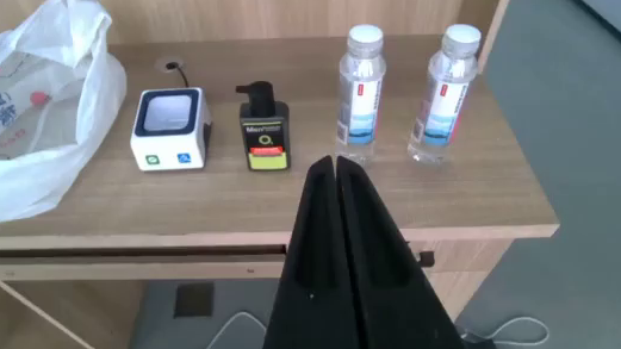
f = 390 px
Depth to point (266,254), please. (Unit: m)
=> 0.584m
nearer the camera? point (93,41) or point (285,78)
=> point (93,41)
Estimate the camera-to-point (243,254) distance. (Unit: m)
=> 0.590m
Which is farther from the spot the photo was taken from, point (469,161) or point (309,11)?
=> point (309,11)
